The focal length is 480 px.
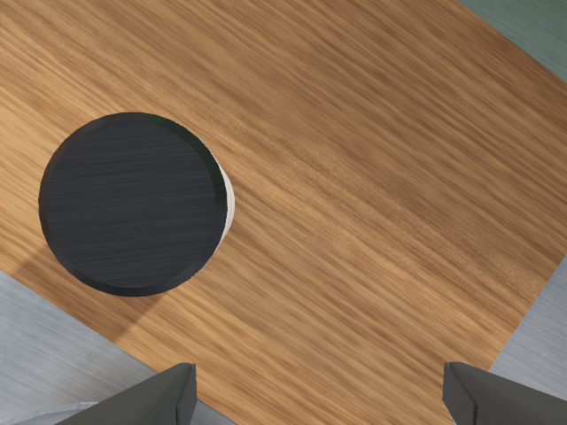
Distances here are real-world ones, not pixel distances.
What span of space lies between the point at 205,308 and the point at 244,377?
1.93 inches

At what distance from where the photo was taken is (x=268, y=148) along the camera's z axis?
0.960 ft

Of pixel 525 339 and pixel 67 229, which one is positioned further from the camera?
pixel 525 339

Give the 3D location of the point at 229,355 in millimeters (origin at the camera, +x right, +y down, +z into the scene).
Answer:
(-33, 87, 293)

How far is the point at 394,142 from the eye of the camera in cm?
29.9

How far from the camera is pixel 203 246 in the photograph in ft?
0.556

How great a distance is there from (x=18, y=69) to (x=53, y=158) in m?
0.149

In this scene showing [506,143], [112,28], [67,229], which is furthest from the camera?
[506,143]

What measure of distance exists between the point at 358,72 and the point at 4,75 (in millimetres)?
208

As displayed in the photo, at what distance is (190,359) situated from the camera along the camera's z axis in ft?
0.956

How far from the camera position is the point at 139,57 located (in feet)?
0.937

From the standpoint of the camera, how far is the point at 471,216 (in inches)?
11.94

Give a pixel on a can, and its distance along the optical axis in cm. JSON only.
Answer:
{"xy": [134, 204], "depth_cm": 16.7}

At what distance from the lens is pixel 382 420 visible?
11.86 inches

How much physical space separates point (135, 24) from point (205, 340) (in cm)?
19.3

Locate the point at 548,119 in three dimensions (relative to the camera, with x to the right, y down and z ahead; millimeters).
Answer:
(168, -59, 306)

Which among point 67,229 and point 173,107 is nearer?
point 67,229

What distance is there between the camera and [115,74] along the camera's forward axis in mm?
285
